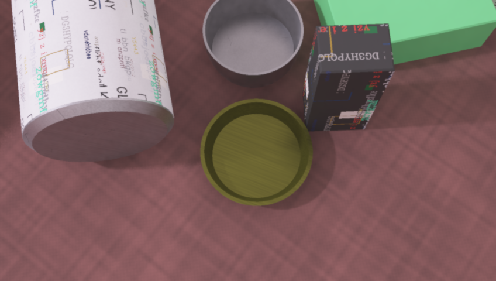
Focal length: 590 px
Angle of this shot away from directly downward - 19°
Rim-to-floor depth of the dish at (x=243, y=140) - 0.8 centimetres
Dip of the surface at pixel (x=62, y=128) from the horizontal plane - 90°
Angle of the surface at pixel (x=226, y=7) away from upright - 6°
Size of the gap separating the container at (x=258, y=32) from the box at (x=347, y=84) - 1.2 centimetres
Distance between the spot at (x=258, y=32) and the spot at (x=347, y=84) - 9.6 centimetres
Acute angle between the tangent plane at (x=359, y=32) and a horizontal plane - 0°
